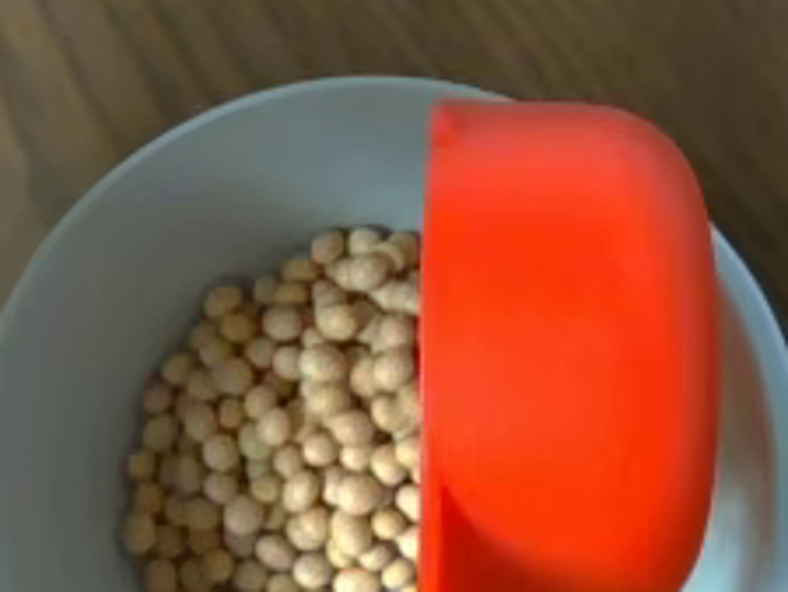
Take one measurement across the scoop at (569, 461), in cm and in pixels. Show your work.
Real size ≈ 2.8 cm
Edge pixels: (425, 459), (713, 464)
Size in pixels = √((713 − 425)² + (464 − 459)²) = 288 px
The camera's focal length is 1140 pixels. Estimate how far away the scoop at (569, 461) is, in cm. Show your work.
Distance from the camera = focal length × real size ÷ size in pixels = 1140 × 2.8 ÷ 288 = 11.1 cm
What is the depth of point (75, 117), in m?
0.26
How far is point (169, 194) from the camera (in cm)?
18.1
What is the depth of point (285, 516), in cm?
20.2
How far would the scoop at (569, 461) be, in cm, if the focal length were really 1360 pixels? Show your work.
Distance from the camera = focal length × real size ÷ size in pixels = 1360 × 2.8 ÷ 288 = 13.2 cm
